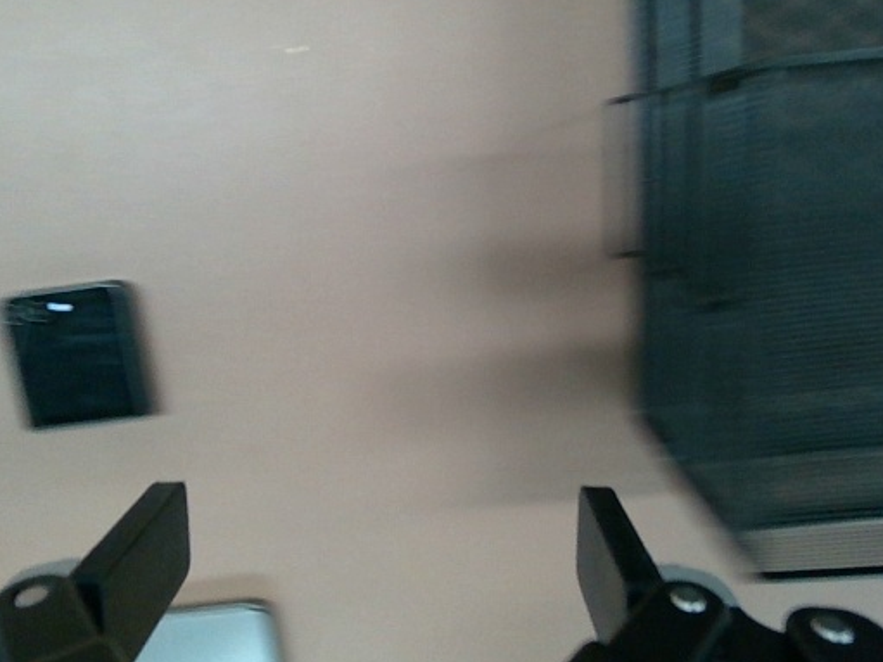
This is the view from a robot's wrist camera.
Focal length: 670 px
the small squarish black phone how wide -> 8.2 centimetres.
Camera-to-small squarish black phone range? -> 39.7 centimetres.
